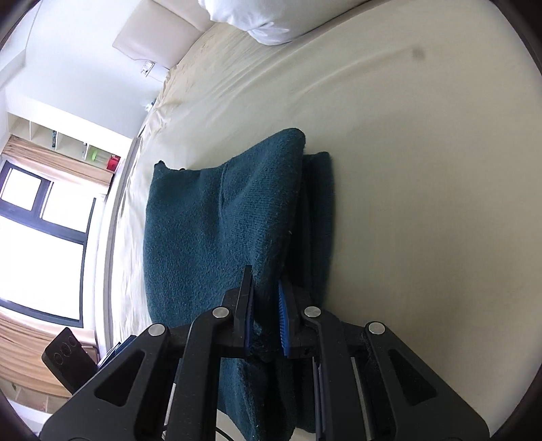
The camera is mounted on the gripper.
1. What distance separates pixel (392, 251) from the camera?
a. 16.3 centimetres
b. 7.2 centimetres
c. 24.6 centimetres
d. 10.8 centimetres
d.
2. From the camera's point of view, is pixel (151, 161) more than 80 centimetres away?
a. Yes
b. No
b.
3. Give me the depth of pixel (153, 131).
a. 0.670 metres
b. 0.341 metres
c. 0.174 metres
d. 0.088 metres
a.
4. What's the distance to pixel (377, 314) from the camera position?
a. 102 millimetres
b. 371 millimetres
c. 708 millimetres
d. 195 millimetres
a.
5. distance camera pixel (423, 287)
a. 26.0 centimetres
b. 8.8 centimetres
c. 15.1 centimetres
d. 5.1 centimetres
b.
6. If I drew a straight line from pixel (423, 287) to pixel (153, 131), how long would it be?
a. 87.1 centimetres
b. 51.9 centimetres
a.
